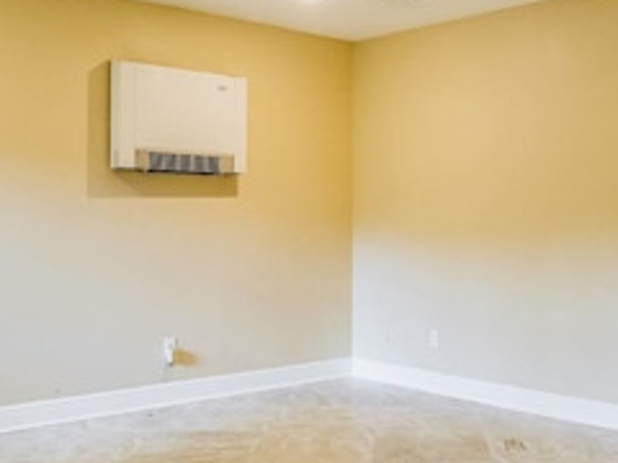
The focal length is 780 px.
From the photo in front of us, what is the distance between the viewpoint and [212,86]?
17.6 ft

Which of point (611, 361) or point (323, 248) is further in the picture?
point (323, 248)

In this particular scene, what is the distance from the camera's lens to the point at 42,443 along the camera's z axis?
4.46m

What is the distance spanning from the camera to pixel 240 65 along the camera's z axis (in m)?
5.66

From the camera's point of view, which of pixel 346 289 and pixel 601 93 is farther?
pixel 346 289

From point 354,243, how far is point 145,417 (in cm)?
216

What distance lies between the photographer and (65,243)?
16.3 feet

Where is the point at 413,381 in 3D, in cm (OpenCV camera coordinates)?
(79, 113, 574)

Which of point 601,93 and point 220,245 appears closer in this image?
point 601,93

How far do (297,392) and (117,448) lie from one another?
5.27 feet

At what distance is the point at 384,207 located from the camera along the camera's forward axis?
6.03m

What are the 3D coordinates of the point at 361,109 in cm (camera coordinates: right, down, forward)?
(44, -97, 621)

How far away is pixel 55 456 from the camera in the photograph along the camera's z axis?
4.22 m

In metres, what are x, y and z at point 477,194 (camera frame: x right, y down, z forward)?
(1.19, -0.26, 5.33)

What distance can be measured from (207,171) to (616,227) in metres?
2.68

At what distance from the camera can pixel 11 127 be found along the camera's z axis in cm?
480

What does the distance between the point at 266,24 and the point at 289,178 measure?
1.13 meters

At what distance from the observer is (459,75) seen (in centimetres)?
545

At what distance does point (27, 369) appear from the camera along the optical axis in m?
4.84

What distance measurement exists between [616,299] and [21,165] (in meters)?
3.61

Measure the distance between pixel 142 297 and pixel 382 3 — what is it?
97.1 inches
